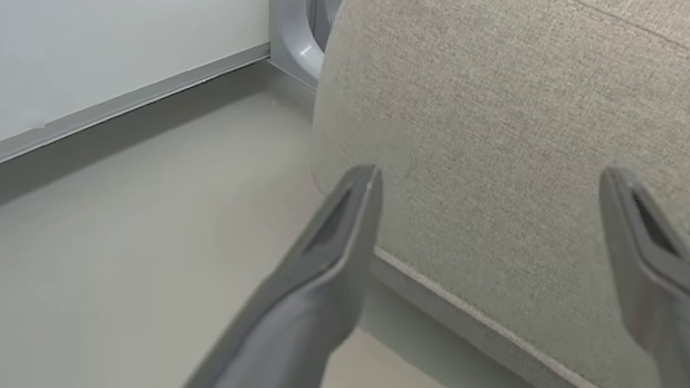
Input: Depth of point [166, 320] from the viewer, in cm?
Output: Roughly 47.1 cm from the viewpoint.
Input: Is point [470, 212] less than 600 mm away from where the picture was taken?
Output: Yes.
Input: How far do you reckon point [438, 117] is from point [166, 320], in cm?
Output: Roughly 28.8 cm in a straight line.
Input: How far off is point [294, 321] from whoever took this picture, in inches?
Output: About 3.1 in.
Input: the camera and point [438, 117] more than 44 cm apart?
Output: No.
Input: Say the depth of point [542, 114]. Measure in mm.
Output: About 258 mm from the camera.
